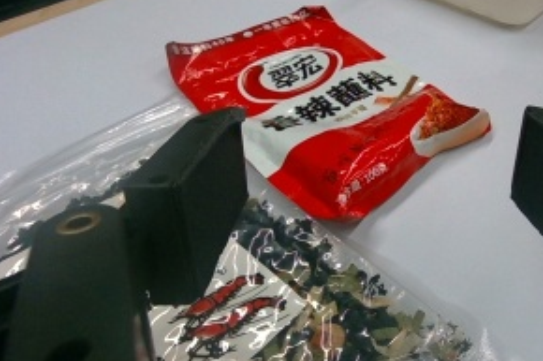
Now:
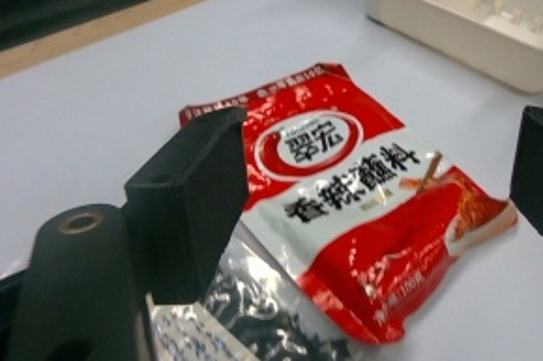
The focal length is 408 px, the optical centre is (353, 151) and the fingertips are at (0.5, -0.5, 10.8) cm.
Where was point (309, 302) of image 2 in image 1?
[277, 191]
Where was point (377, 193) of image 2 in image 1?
[351, 108]
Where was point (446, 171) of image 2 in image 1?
[421, 88]
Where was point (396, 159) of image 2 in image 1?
[372, 82]
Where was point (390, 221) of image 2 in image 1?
[360, 127]
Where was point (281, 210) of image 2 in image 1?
[258, 123]
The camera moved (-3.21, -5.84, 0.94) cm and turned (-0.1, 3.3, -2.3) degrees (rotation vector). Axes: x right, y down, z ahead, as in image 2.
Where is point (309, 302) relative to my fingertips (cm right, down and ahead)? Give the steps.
Match in image 1: (277, 191)
Lens distortion: small
Corrected for the turn = (277, 191) rotated by (0.1, -3.3, 2.3) degrees = (251, 187)
Shift in y = 187 - 302 = -115 px
Pixels from centre = 187 - 151 = 36 px
Depth = (focal length * move down - pixels from centre * move ahead) / shift = (408 * (-5.84) - 36 * 0.94) / (-115) = (-2382.72 - 33.84) / (-115) = -2416.56 / (-115) = 21.0 cm
Right of the camera = (x - centre x) * depth / focal length = (309 - 353) * 21.0 / 408 = -2.3 cm
Down from the camera = (y - centre y) * depth / focal length = (302 - 151) * 21.0 / 408 = 7.8 cm
Offset = (right, down, depth) - fingertips = (-2.3, 7.8, 21.0) - (0.5, -0.5, 10.8) = (-2.8, 8.3, 10.2) cm
If I closed now, would that point be between the fingertips? no
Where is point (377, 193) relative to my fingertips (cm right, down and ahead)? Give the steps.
Match in image 1: (351, 108)
Lens distortion: small
Corrected for the turn = (351, 108) rotated by (0.1, -3.3, 2.3) degrees = (329, 107)
Shift in y = 107 - 193 = -86 px
Pixels from centre = 107 - 151 = -44 px
Depth = (focal length * move down - pixels from centre * move ahead) / shift = (408 * (-5.84) - (-44) * 0.94) / (-86) = (-2382.72 - (-41.36)) / (-86) = -2341.36 / (-86) = 27.2 cm
Right of the camera = (x - centre x) * depth / focal length = (377 - 353) * 27.2 / 408 = 1.6 cm
Down from the camera = (y - centre y) * depth / focal length = (193 - 151) * 27.2 / 408 = 2.8 cm
Offset = (right, down, depth) - fingertips = (1.6, 2.8, 27.2) - (0.5, -0.5, 10.8) = (1.1, 3.3, 16.4) cm
If I closed now, would that point be between the fingertips? no
